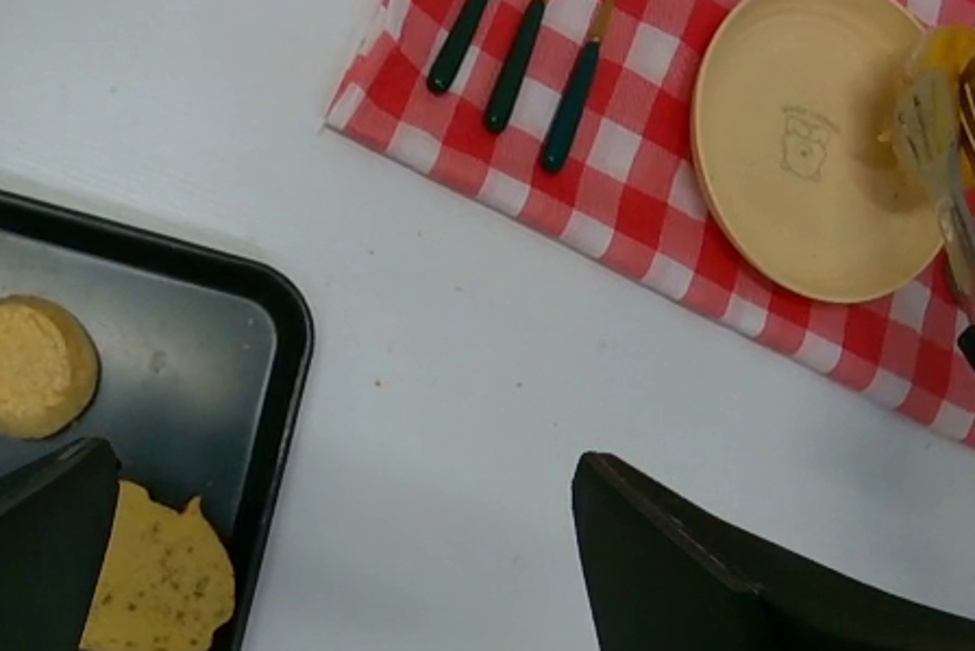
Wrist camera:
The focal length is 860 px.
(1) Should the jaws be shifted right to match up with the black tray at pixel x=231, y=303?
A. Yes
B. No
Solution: B
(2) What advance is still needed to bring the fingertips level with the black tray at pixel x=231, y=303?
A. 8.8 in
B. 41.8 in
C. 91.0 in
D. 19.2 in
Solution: A
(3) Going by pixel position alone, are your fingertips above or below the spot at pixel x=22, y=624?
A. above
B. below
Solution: A
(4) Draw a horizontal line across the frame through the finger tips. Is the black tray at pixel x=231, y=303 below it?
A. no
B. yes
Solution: A
